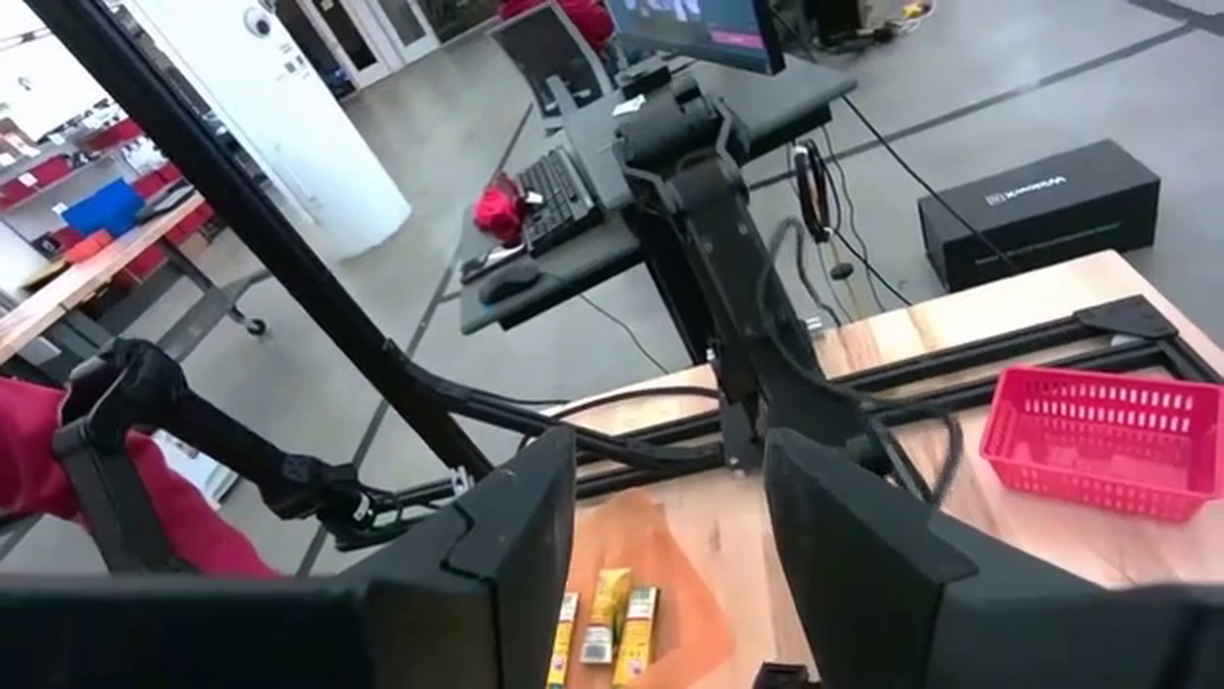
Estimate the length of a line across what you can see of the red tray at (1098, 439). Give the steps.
Physical size ~ 11.7 cm
Opposite edges: (1094, 504), (1109, 375)
Apparent size = sqrt((1109 - 1094)**2 + (504 - 375)**2) = 130 px
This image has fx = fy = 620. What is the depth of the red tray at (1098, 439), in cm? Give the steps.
Depth = focal length * physical size / apparent size = 620 * 11.7 / 130 = 55.8 cm
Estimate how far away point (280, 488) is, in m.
0.794
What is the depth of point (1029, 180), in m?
1.810
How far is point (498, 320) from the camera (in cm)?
109.0
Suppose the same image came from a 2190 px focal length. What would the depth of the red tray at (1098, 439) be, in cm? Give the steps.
Depth = focal length * physical size / apparent size = 2190 * 11.7 / 130 = 197.1 cm
